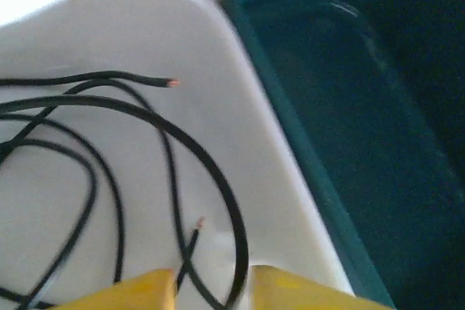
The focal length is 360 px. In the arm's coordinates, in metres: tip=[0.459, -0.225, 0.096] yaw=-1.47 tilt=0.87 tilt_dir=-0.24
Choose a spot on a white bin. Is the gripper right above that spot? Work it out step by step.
White bin: at (5, 5)
Where the gripper would land: (156, 286)
Offset right in the image: about -0.068 m
Offset up in the image: about 0.094 m
Image right, in the arm's axes = (cos(yaw), sin(yaw)) = (cos(-1.47), sin(-1.47)) = (0.101, -0.995)
Image up, in the arm's axes = (-sin(yaw), cos(yaw)) = (0.995, 0.101)
Move = offset right * image right + offset up * image up = -0.068 * (0.101, -0.995) + 0.094 * (0.995, 0.101) = (0.087, 0.077) m
Target = tip + move = (0.459, -0.225) + (0.087, 0.077) = (0.546, -0.148) m
Length of the move = sqrt(0.087^2 + 0.077^2) = 0.116 m
Lined up (within 0.02 m)? 0.116 >= 0.02, so no
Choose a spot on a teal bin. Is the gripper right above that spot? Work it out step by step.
Teal bin: at (366, 31)
Where the gripper would land: (156, 286)
Offset right in the image: about 0.137 m
Offset up in the image: about 0.160 m
Image right, in the arm's axes = (cos(yaw), sin(yaw)) = (cos(-1.47), sin(-1.47)) = (0.101, -0.995)
Image up, in the arm's axes = (-sin(yaw), cos(yaw)) = (0.995, 0.101)
Move = offset right * image right + offset up * image up = 0.137 * (0.101, -0.995) + 0.160 * (0.995, 0.101) = (0.173, -0.120) m
Target = tip + move = (0.459, -0.225) + (0.173, -0.120) = (0.632, -0.345) m
Length of the move = sqrt(0.173^2 + (-0.120)^2) = 0.211 m
Lined up (within 0.02 m)? 0.211 >= 0.02, so no
